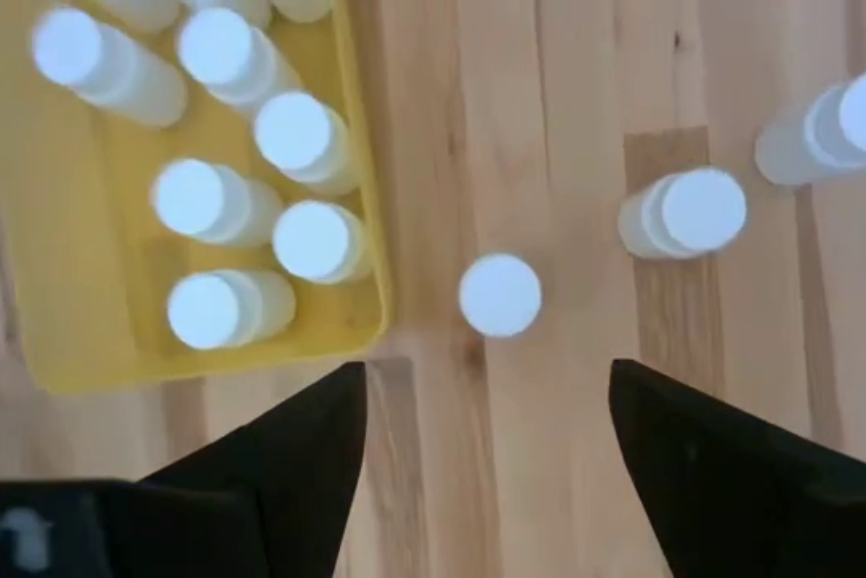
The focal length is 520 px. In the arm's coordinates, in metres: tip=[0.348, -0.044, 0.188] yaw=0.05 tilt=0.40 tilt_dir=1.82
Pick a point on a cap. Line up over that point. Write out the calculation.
Cap: pixel (501, 289)
Spot straight below the gripper: (492, 340)
Offset right in the picture ≈ 0.004 m
Offset up in the picture ≈ 0.026 m
Picture right, in the arm's axes = (cos(yaw), sin(yaw)) = (cos(0.05), sin(0.05)) = (0.999, 0.050)
Picture up, in the arm's axes = (-sin(yaw), cos(yaw)) = (-0.050, 0.999)
Move = offset right × picture right + offset up × picture up = 0.004 × (0.999, 0.050) + 0.026 × (-0.050, 0.999) = (0.003, 0.026) m
Target = tip + move = (0.348, -0.044) + (0.003, 0.026) = (0.351, -0.018) m
Distance to move = √(0.003² + 0.026²) = 0.026 m
Lined up already (within 0.02 m)? 0.026 ≥ 0.02, so no
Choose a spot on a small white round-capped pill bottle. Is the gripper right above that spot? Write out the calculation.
Small white round-capped pill bottle: pixel (683, 217)
Spot straight below the gripper: (492, 340)
Offset right in the picture ≈ 0.083 m
Offset up in the picture ≈ 0.057 m
Picture right, in the arm's axes = (cos(yaw), sin(yaw)) = (cos(0.05), sin(0.05)) = (0.999, 0.050)
Picture up, in the arm's axes = (-sin(yaw), cos(yaw)) = (-0.050, 0.999)
Move = offset right × picture right + offset up × picture up = 0.083 × (0.999, 0.050) + 0.057 × (-0.050, 0.999) = (0.080, 0.061) m
Target = tip + move = (0.348, -0.044) + (0.080, 0.061) = (0.428, 0.017) m
Distance to move = √(0.080² + 0.061²) = 0.101 m
Lined up (within 0.02 m)? 0.101 ≥ 0.02, so no
